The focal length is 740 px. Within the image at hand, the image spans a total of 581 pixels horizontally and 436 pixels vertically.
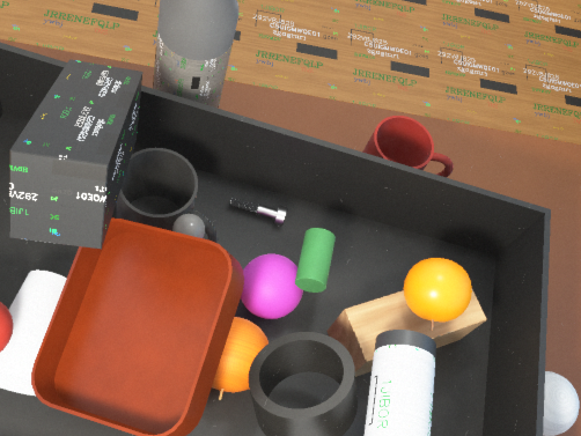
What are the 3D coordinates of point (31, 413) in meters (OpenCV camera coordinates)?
(-0.239, 0.181, 0.699)

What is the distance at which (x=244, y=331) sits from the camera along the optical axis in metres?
0.700

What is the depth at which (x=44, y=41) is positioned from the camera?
5.409 ft

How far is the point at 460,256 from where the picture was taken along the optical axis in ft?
2.859

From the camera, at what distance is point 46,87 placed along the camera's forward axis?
2.524 ft

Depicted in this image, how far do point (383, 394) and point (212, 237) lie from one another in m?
0.227

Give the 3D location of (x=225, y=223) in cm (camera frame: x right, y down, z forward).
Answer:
(-7.2, 0.6, 82.6)

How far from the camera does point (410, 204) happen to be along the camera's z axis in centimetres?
82.0

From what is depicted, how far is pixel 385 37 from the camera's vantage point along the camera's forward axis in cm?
186.9

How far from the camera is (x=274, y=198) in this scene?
0.853 metres

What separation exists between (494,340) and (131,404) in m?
0.399

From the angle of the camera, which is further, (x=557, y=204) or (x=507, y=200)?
(x=557, y=204)

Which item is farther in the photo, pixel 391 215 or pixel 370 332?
pixel 391 215

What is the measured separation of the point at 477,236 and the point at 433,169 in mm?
116

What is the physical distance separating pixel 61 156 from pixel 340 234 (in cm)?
38.6

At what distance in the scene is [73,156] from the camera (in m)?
0.545
